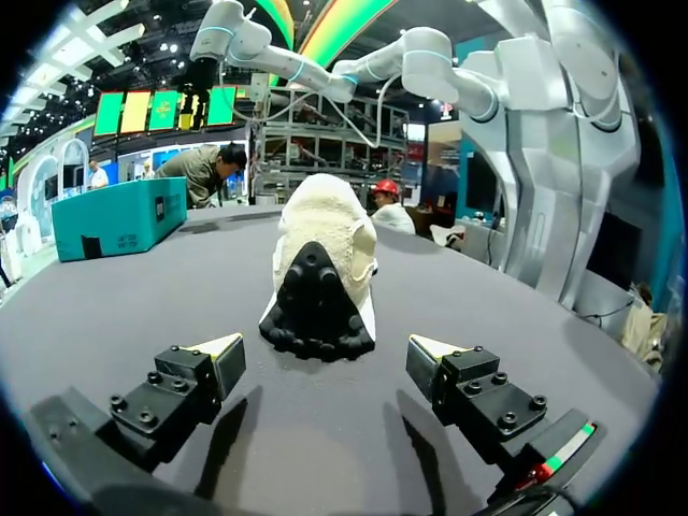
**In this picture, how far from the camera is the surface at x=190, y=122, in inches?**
Approx. 14.5 in

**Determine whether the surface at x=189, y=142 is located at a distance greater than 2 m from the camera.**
Yes

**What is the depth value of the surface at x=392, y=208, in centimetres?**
Approx. 202.9 cm

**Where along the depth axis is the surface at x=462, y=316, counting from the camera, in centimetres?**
Approx. 21.0 cm

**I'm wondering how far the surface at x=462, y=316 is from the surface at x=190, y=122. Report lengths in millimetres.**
Approx. 616 mm

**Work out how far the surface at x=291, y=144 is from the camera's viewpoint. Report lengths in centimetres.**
Approx. 216.9 cm

